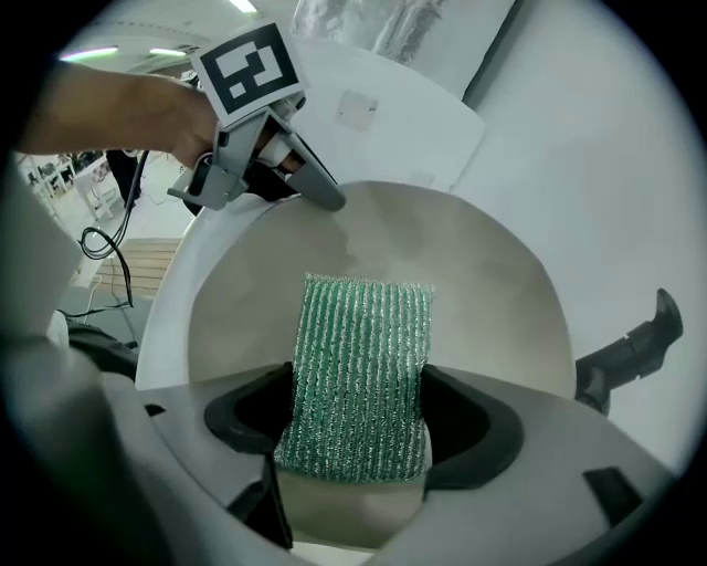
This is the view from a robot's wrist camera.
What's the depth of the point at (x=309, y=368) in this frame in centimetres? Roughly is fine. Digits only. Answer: 8
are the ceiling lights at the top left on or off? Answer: They're on.
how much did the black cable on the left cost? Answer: can't tell from the photo
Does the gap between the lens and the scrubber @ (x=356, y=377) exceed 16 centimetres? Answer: no
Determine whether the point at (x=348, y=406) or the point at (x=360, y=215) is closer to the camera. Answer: point at (x=348, y=406)
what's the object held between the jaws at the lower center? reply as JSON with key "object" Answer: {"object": "green scrubbing sponge"}
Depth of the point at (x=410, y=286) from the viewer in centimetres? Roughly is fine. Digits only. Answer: 10
